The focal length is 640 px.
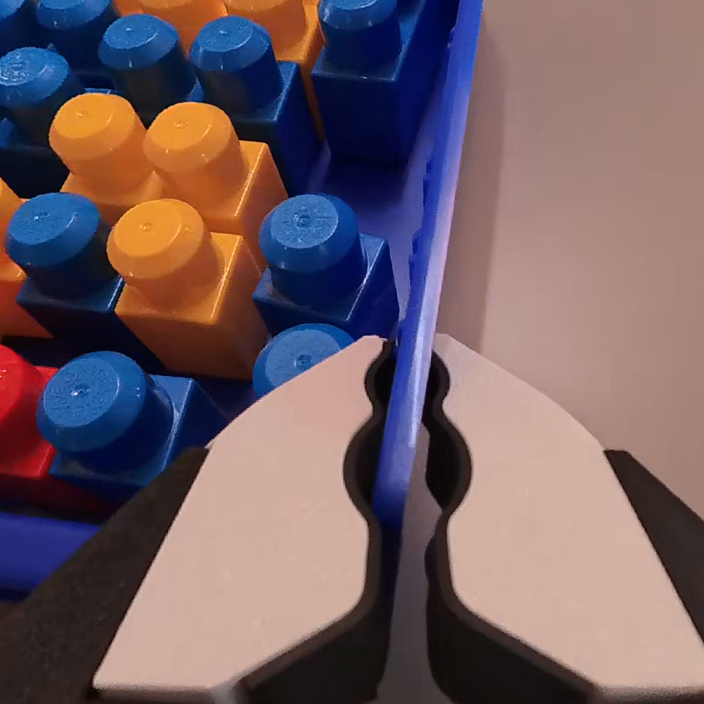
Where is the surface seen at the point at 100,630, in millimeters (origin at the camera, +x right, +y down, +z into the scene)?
(-26, 30, 70)

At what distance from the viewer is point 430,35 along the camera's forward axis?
24.2cm

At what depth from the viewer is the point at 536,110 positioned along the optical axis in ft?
0.867

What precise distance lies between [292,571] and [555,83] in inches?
10.13

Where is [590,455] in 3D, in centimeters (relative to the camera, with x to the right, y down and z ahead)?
(3.6, 1.6, 9.0)

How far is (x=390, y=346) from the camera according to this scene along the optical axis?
0.121 meters

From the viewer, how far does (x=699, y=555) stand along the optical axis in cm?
7.3

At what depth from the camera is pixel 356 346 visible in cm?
12.1

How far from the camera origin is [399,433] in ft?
0.359

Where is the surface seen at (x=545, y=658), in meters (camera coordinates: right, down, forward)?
(0.021, 0.032, 0.063)

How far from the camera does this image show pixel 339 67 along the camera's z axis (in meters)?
0.225

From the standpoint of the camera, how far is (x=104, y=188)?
0.678 ft

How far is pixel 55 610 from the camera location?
7.3 centimetres
